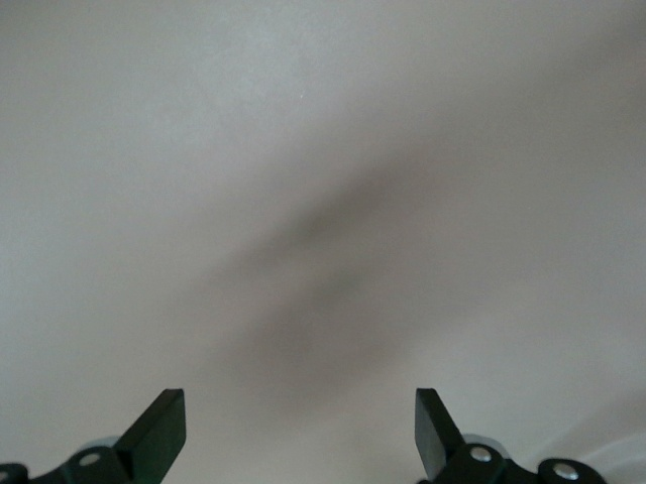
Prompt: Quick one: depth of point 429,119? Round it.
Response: 0.43 metres

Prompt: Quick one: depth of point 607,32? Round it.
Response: 0.41 metres

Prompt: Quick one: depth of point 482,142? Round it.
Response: 0.44 metres

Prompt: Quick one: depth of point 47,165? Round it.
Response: 0.41 metres

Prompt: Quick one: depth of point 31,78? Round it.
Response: 0.38 metres

